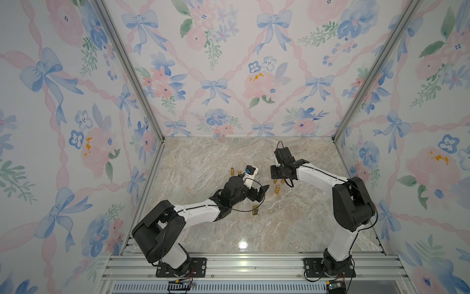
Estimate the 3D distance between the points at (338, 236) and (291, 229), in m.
0.287
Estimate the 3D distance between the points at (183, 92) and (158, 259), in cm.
83.5
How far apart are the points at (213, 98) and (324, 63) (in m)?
0.597
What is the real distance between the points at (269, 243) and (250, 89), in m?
0.784
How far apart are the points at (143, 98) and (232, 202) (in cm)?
76.7
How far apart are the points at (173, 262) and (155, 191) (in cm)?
47.8
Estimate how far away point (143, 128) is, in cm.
106.1
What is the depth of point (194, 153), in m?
1.155
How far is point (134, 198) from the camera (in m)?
0.966
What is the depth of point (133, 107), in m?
0.957
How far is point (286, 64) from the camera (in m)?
0.903
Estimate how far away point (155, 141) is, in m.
1.225
